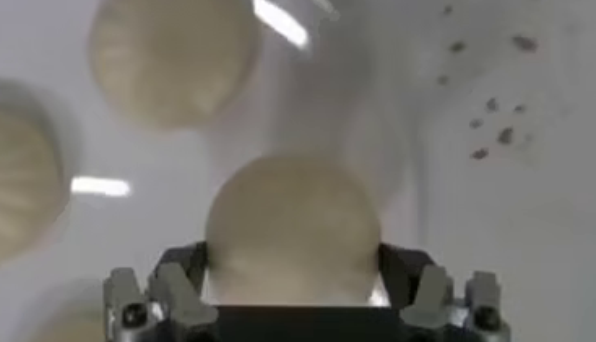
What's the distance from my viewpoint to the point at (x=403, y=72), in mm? approx. 321 mm
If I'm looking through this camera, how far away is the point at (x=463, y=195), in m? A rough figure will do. approx. 0.34 m
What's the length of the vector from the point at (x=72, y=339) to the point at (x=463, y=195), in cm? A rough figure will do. approx. 24 cm
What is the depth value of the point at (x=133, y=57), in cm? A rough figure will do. approx. 28 cm
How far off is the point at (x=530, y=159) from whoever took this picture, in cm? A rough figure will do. approx. 34 cm
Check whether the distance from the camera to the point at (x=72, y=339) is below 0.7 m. yes
